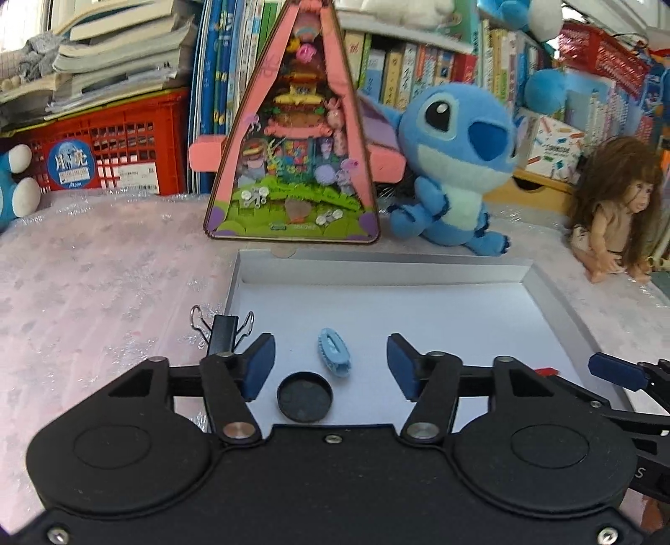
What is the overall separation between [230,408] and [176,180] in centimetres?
36.4

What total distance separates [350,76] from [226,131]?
188 mm

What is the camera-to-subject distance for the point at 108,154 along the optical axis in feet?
1.044

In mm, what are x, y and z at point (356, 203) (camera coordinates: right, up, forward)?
(24, 61, 314)

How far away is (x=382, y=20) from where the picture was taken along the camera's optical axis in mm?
316

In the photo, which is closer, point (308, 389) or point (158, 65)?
point (308, 389)

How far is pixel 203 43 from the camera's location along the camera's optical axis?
10.95 inches

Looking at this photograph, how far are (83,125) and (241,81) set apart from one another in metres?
0.230

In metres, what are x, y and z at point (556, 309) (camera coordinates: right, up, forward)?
(0.225, -0.046, 0.254)

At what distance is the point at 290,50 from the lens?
218mm

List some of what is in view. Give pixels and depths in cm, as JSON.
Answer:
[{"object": "blue plush", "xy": [456, 163], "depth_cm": 28.4}, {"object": "pink triangular toy house", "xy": [293, 154], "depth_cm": 28.7}, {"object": "shallow white tray", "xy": [377, 260], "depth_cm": 26.6}, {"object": "small light-blue hair clip", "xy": [333, 352], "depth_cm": 20.1}, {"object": "black binder clip", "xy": [221, 333], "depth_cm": 17.2}, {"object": "black round cap", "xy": [305, 395], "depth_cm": 17.7}]

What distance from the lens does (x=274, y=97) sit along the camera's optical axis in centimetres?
25.3

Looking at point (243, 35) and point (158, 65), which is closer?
point (158, 65)

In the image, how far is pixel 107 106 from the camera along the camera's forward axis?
269 millimetres

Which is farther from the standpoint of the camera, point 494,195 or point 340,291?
point 494,195

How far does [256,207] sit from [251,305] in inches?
4.53

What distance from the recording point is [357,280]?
26.9cm

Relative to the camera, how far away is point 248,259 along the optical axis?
0.248 metres
